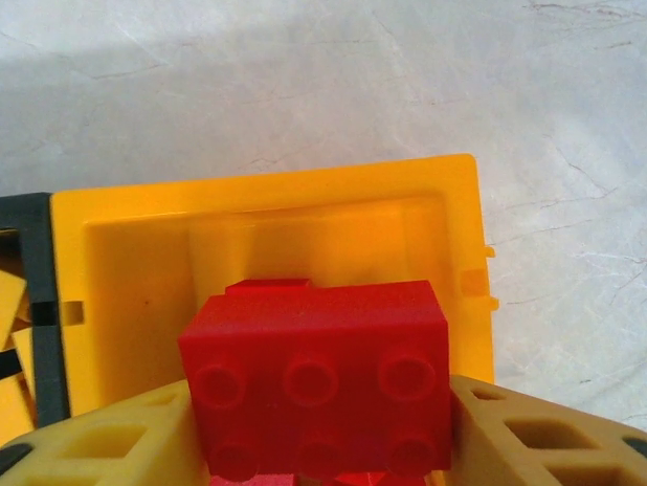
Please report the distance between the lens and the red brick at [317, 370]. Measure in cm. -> Approximately 7.2 cm
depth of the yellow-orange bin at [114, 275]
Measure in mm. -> Approximately 127 mm
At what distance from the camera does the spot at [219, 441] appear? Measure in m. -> Approximately 0.077 m
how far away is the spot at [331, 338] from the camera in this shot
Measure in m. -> Approximately 0.072 m
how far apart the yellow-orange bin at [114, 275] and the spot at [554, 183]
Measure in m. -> Approximately 0.182 m
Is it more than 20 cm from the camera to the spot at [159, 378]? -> No
